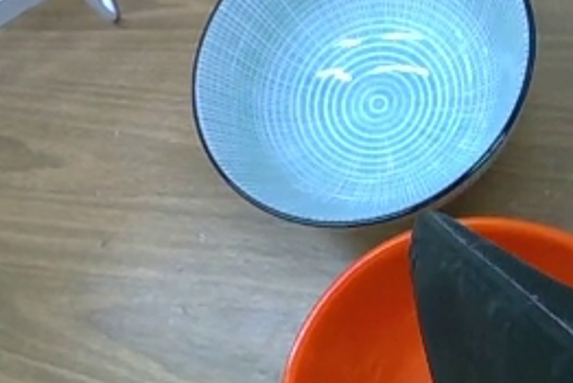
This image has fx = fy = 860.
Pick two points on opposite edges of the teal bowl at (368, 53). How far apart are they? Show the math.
Physical span ≈ 11.1 cm
Edge pixels: (195, 65), (532, 65)
Span in pixels = 532 - 195 = 337 px
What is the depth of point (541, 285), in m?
0.10
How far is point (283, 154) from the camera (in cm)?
30.9
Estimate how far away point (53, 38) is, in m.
0.42
